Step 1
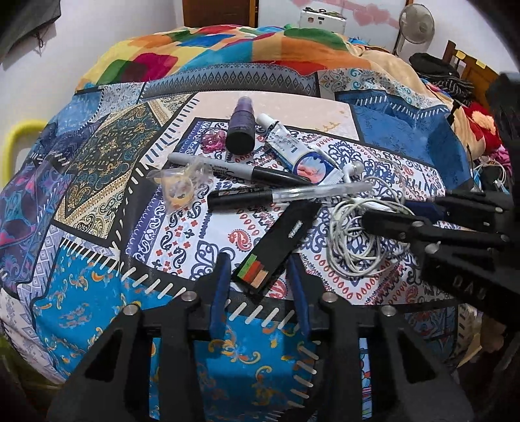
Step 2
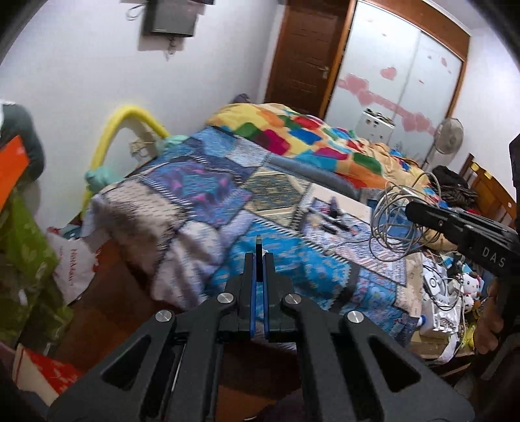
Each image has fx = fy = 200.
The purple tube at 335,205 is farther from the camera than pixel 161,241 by 207 millimeters.
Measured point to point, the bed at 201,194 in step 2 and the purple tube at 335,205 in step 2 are 374 millimeters apart.
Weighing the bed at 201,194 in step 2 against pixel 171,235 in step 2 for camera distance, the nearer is pixel 171,235 in step 2.
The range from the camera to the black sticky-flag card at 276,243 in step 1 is 126 millimeters.
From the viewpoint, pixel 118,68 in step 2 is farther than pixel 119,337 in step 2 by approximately 139 millimeters.
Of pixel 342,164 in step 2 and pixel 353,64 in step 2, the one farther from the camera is pixel 353,64 in step 2.
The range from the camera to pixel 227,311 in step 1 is 109 millimeters.
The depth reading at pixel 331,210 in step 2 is 544 millimeters.
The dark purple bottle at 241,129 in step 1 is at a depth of 154 millimeters.
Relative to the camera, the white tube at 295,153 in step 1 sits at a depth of 164 millimeters.
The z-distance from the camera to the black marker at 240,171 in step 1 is 154 millimeters.
